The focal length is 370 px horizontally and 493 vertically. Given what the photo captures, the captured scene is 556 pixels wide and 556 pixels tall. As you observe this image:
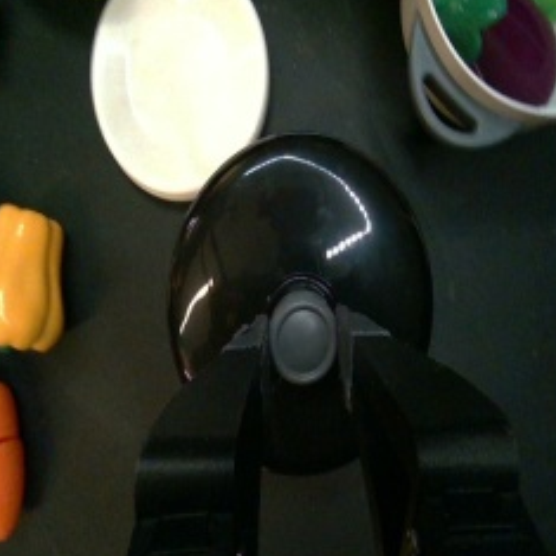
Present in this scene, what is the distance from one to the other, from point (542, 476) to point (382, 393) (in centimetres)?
17.1

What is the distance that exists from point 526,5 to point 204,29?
155mm

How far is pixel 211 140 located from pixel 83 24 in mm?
99

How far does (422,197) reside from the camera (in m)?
0.203

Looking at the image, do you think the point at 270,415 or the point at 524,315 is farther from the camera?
the point at 524,315

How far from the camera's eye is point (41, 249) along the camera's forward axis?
7.83 inches

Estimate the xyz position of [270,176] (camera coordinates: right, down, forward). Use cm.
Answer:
(-0.3, -3.0, 14.5)

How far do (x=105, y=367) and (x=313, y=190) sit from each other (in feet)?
0.497

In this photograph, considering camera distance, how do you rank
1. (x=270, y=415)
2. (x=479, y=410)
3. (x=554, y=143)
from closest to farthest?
1. (x=479, y=410)
2. (x=270, y=415)
3. (x=554, y=143)

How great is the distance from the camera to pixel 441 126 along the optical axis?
0.161 metres

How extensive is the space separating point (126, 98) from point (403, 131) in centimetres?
15.3

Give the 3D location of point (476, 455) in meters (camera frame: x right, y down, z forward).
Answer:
(0.038, 0.026, 0.070)

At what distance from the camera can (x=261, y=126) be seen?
203 millimetres

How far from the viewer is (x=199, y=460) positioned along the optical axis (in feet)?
0.234

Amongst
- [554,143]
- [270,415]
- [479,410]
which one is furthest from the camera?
[554,143]

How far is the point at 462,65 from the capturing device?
14.6cm

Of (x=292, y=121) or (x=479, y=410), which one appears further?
(x=292, y=121)

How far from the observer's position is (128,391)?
0.712ft

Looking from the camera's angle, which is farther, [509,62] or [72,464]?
[72,464]

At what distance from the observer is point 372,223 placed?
14.5cm

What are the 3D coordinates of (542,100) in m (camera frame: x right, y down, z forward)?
(0.119, -0.060, 0.164)

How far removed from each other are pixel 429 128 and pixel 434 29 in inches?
1.20

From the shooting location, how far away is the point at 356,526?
8.06 inches
